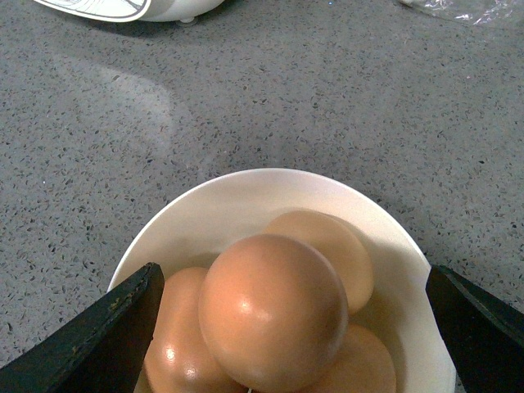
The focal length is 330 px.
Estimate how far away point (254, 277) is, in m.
0.082
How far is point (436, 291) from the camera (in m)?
0.097
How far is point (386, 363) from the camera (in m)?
0.112
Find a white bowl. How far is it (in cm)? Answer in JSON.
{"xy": [224, 210], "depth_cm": 14.0}
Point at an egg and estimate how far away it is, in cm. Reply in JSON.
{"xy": [273, 306], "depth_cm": 8.0}
